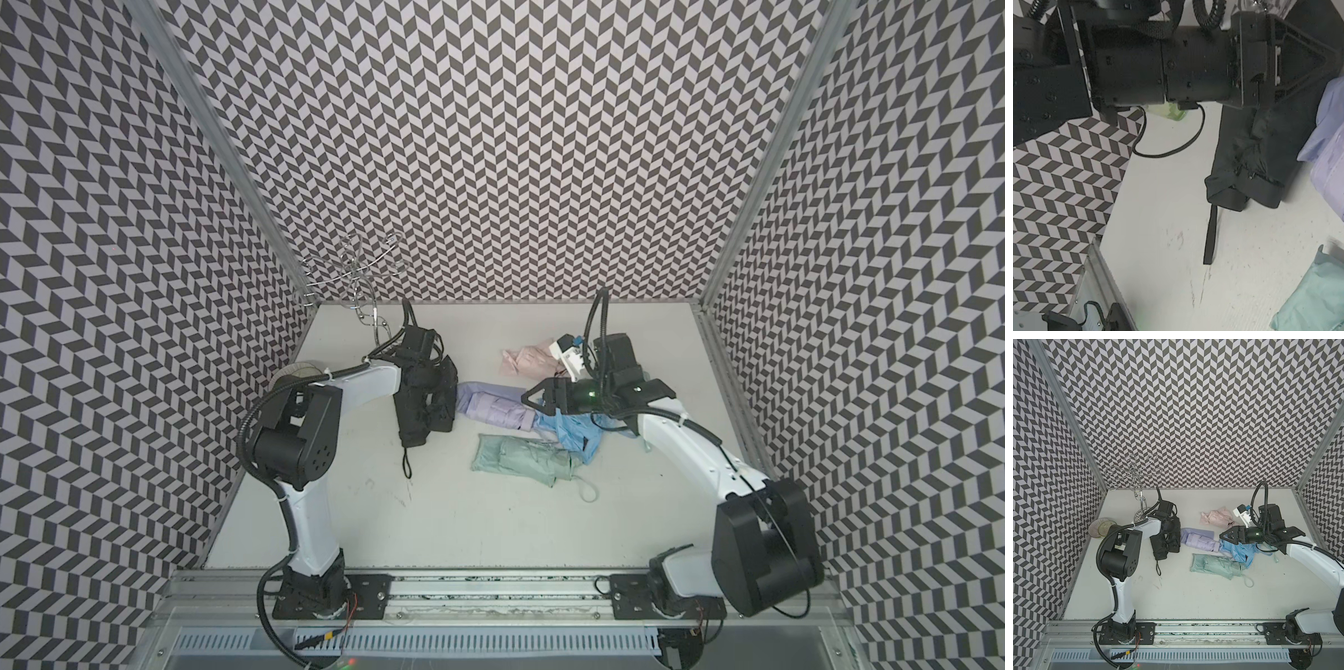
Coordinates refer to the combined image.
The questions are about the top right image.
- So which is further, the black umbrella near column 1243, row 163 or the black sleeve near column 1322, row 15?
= black umbrella
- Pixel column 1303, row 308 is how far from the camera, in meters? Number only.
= 0.255
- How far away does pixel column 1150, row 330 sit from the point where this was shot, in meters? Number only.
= 0.468
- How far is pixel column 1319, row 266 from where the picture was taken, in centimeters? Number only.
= 25.1
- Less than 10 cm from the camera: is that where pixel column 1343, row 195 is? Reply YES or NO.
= NO
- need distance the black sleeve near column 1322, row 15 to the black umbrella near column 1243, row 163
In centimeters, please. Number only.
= 14.9
